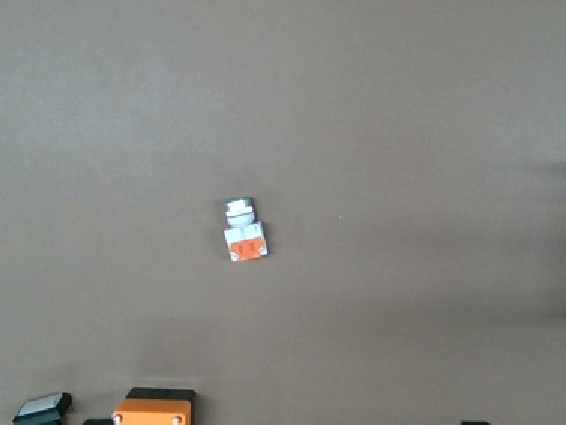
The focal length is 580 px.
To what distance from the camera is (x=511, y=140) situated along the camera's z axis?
607 millimetres

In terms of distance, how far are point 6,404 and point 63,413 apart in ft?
0.226

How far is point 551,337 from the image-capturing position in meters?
0.622

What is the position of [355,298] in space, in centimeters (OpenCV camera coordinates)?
(7.8, 9.3, 62.3)

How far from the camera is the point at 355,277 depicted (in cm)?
62.1

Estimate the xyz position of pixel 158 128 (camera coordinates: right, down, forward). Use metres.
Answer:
(-0.127, -0.086, 0.612)

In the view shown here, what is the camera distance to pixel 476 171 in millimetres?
610

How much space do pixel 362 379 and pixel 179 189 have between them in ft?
0.932

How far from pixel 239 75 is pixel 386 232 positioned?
223 millimetres

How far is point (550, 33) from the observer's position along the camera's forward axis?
597 millimetres

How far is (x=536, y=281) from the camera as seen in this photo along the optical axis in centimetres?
61.8

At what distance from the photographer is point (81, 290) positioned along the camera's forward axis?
628 millimetres

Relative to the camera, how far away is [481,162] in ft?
1.998

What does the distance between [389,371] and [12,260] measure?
419 mm

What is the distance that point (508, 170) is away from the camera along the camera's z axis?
0.609 metres

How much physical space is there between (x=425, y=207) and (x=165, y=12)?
0.334 m

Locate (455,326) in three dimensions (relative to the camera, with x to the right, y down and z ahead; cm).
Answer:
(19.0, 12.6, 62.3)

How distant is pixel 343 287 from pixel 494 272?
167 millimetres
